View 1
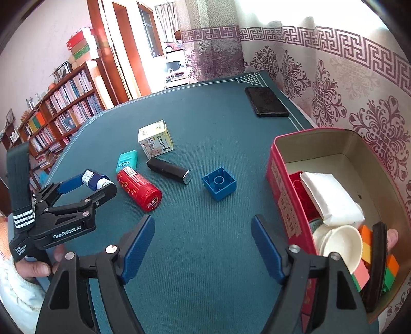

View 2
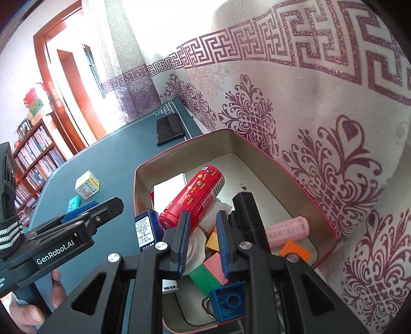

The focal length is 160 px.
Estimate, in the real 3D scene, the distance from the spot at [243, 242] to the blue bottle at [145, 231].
10.2 cm
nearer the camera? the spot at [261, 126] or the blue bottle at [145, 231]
the blue bottle at [145, 231]
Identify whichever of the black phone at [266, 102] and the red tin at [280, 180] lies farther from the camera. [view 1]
the black phone
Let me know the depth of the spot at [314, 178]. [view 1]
14.1 cm
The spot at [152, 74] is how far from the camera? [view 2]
48.6 cm
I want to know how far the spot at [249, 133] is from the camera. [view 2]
24.2 cm
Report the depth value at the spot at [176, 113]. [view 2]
49.1 cm
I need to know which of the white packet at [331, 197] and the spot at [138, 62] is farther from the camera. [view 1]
the spot at [138, 62]
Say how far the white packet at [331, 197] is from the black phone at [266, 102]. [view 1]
29.6 cm
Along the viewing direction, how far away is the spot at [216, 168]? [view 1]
23.9 cm
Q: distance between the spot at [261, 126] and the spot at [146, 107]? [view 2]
54.4 cm
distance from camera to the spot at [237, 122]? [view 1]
30.5 cm
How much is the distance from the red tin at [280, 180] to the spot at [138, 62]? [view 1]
249.4 cm
